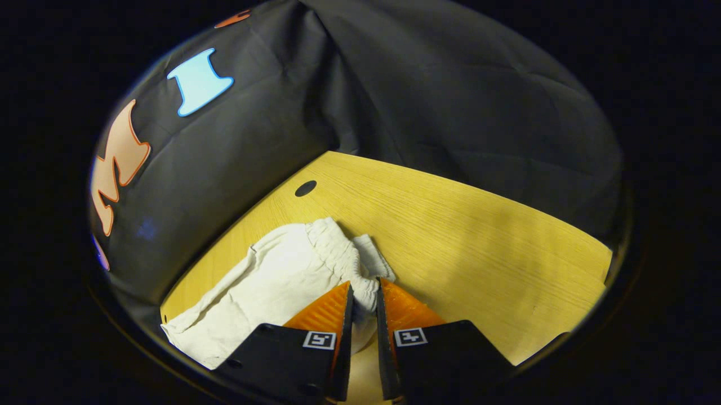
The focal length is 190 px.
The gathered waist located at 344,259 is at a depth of 7 inches.
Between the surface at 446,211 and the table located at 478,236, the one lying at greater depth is the surface at 446,211.
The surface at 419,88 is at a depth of 15 inches.
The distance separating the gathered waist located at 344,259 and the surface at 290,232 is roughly 4 inches.
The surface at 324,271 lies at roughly 7 inches from the camera.
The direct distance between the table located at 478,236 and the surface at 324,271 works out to 6 inches.
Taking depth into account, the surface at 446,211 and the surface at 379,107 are 20 inches apart.
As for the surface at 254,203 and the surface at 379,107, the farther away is the surface at 379,107.
